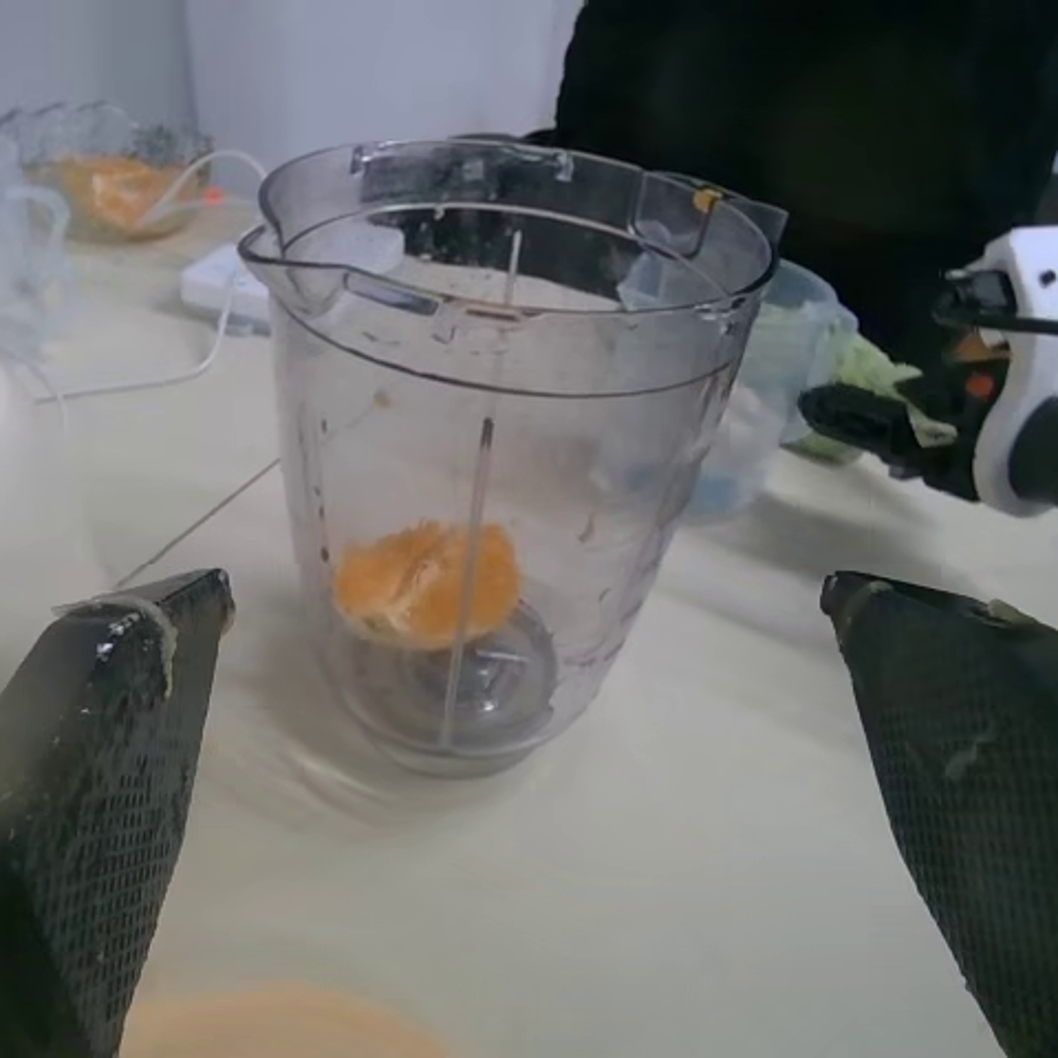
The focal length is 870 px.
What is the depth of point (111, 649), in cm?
6.9
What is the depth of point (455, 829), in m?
0.275
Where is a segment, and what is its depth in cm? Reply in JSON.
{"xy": [428, 583], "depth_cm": 22.2}
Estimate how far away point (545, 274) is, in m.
0.281
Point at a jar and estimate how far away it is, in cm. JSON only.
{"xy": [503, 441], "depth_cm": 18.8}
